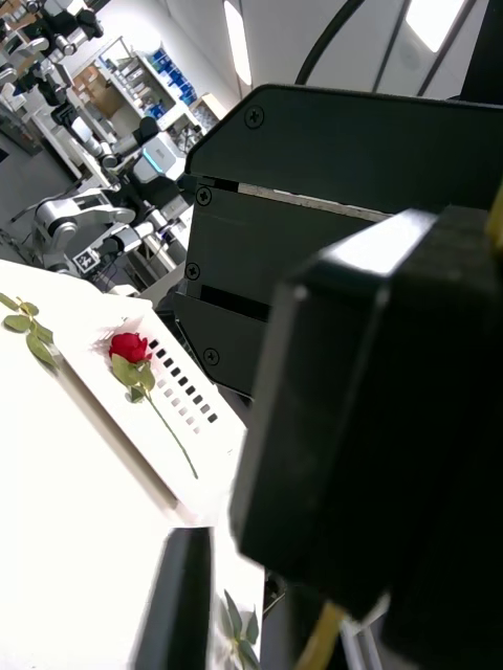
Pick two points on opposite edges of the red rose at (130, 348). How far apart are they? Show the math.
Physical span ≈ 6.6 cm
Opposite edges: (110, 348), (146, 348)
Span in pixels = 146 - 110 = 36 px
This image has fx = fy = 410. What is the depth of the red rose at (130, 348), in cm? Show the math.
Depth = focal length · physical span / span in pixels = 410 · 6.6 / 36 = 75.2 cm
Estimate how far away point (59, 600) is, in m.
0.354
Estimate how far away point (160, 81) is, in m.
5.490
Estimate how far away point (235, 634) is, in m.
0.530
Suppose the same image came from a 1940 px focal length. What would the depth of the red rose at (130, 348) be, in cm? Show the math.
Depth = focal length · physical span / span in pixels = 1940 · 6.6 / 36 = 355.7 cm
